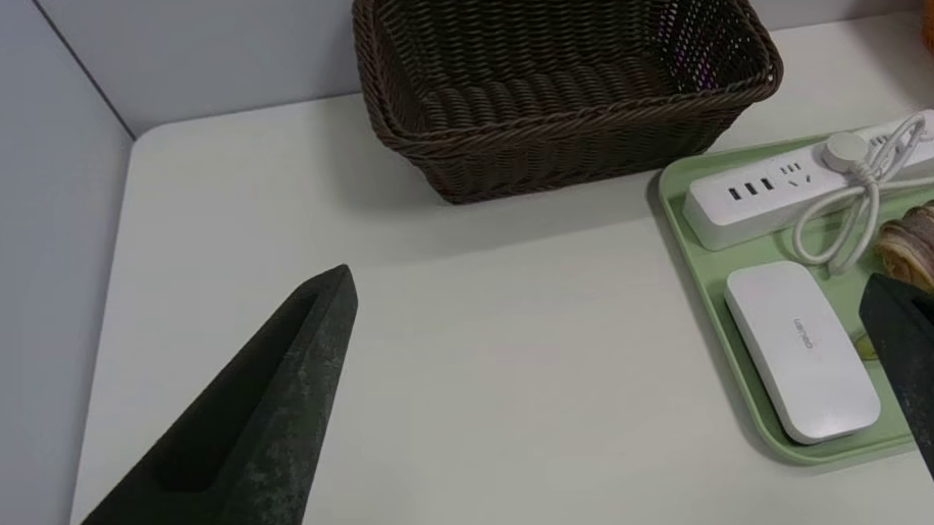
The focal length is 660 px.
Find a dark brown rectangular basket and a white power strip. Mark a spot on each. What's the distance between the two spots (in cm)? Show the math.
Dark brown rectangular basket: pixel (567, 65), depth ~ 60.1 cm
White power strip: pixel (748, 201), depth ~ 48.6 cm
Gap across the image ~ 19.6 cm
Depth gap = 60.1 - 48.6 = 11.5 cm
Distance = sqrt(gap across the image**2 + depth gap**2) = sqrt(19.6**2 + 11.5**2) = 22.7 cm
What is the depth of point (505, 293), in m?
0.483
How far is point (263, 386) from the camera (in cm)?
8.9
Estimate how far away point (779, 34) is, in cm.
64.9
